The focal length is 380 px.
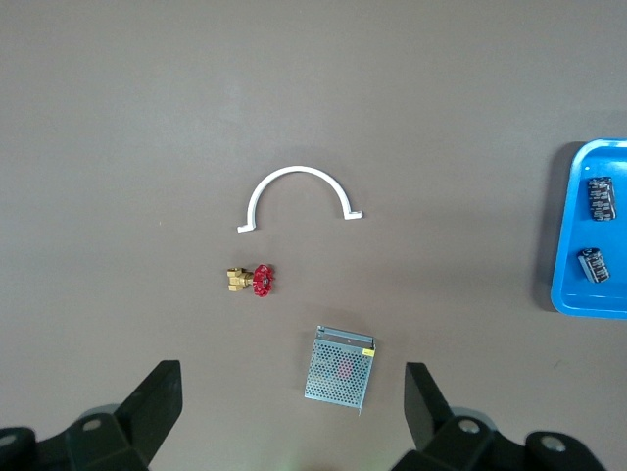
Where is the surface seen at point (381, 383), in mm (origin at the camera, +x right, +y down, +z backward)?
(113, 249, -659)

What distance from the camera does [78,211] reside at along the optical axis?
2.134ft

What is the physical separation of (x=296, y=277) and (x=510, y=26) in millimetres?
491

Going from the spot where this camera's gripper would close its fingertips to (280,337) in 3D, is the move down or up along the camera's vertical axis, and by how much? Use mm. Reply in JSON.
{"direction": "down", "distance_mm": 107}

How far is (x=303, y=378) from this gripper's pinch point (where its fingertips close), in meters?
0.539

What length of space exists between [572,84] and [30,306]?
38.32 inches

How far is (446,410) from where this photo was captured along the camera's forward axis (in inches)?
4.58

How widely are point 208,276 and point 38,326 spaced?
13.71 inches

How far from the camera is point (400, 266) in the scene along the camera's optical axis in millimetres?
618

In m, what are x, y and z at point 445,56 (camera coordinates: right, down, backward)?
(0.189, -0.268, -0.553)

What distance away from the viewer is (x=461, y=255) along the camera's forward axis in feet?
1.985

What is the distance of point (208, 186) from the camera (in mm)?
622

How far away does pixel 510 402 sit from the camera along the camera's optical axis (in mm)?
644

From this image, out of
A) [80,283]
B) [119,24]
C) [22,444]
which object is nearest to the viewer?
[22,444]

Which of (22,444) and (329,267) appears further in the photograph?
(329,267)

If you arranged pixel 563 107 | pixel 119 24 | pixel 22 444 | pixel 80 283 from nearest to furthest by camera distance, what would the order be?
pixel 22 444, pixel 563 107, pixel 119 24, pixel 80 283

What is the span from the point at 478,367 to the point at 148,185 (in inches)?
24.90

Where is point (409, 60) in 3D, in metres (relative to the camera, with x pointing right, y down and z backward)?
(0.137, -0.265, -0.558)

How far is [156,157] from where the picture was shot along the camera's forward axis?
62.0 cm

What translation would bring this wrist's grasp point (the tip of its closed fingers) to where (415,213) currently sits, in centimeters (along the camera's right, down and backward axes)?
(16.7, -10.4, -43.5)

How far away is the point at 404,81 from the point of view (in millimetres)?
564

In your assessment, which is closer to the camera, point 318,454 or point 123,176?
point 123,176

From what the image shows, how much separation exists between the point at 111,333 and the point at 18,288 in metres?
0.189

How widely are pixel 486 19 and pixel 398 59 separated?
13.3cm

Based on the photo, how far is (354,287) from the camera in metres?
0.631

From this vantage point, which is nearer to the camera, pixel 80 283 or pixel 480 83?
pixel 480 83

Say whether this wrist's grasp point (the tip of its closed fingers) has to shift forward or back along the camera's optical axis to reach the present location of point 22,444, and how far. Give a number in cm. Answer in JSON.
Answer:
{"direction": "back", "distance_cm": 6.8}
